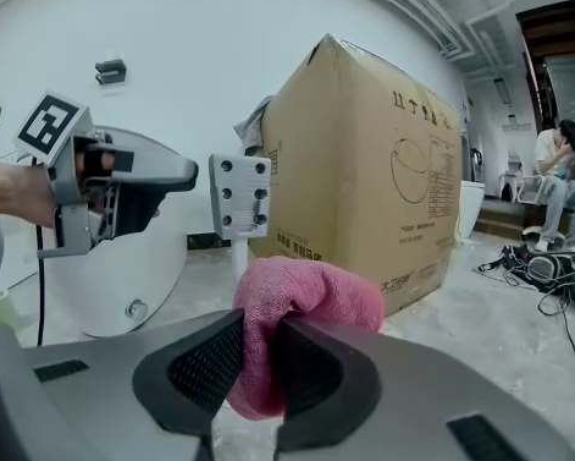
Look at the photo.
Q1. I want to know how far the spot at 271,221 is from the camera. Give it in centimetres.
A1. 62.5

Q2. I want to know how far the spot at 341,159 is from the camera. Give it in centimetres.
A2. 31.5

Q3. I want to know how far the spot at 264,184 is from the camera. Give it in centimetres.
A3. 21.3

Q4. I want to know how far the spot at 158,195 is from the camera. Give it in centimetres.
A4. 18.9

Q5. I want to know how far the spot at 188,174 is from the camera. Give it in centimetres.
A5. 16.2

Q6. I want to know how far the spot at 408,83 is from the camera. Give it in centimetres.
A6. 33.3

